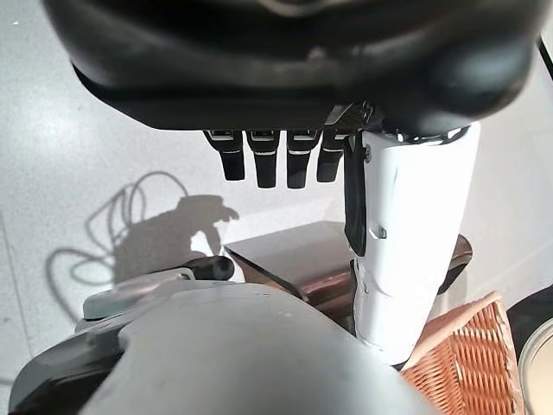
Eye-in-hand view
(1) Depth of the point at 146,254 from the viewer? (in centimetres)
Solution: 56.3 centimetres
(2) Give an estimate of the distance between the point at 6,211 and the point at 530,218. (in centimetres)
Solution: 149.1 centimetres
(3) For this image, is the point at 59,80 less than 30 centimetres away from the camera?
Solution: no
